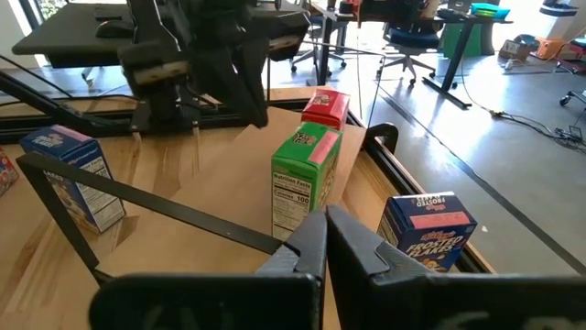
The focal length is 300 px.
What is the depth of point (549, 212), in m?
1.735
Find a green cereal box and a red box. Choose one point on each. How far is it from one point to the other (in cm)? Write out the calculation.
Green cereal box: at (304, 161), depth ~ 22.5 cm
Red box: at (326, 108), depth ~ 32.5 cm
Gap in the image plane ~ 6.4 cm
Depth gap = 32.5 - 22.5 = 10.0 cm
Distance = sqrt(gap in the image plane**2 + depth gap**2) = sqrt(6.4**2 + 10.0**2) = 11.9 cm
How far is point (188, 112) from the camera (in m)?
0.591
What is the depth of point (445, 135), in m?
2.394
